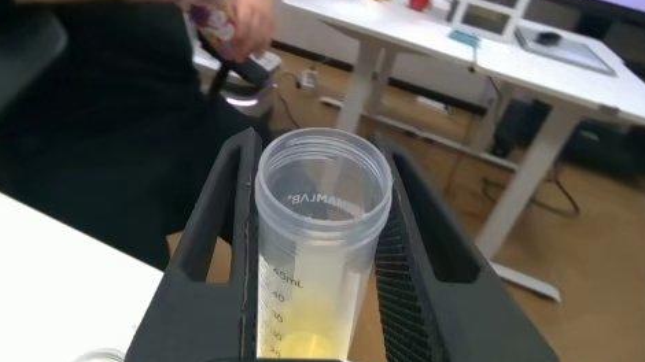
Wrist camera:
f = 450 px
closest between the point at (221, 84) and the point at (566, 25): point at (221, 84)
the point at (81, 36) depth value (m): 0.65
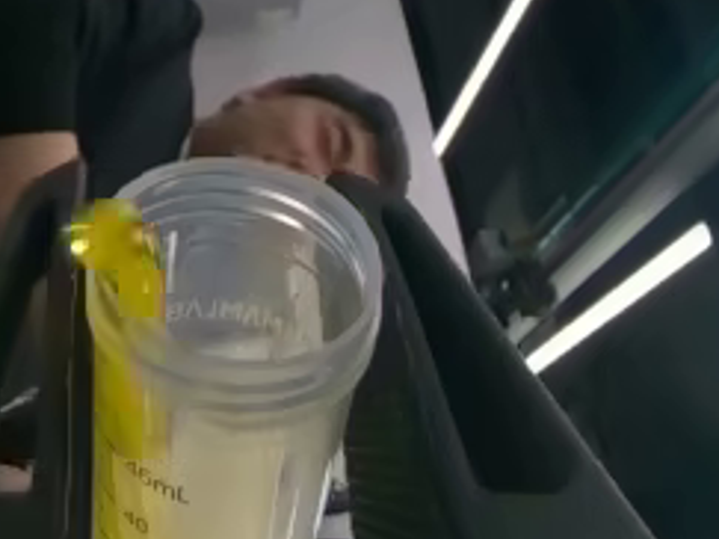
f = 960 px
the point at (537, 125) depth value (m): 5.49
